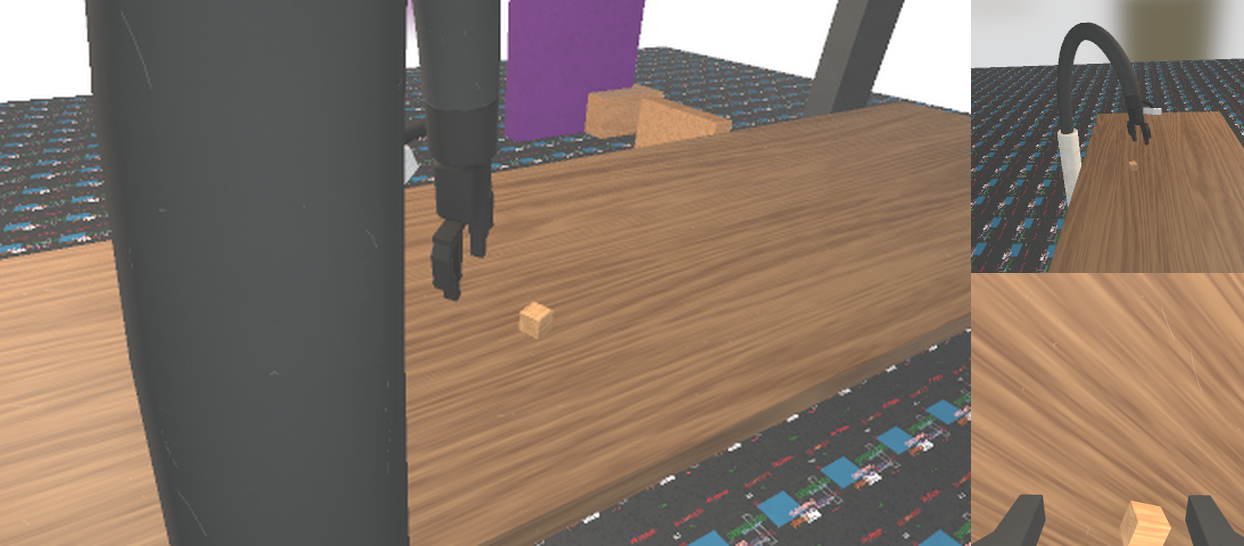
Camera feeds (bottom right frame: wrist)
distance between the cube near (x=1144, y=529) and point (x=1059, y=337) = 13cm
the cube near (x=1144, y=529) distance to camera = 16cm
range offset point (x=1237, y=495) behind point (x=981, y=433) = 4cm
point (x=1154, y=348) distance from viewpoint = 15cm
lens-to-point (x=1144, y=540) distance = 17cm
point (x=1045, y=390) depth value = 15cm
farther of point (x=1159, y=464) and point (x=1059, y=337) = point (x=1159, y=464)
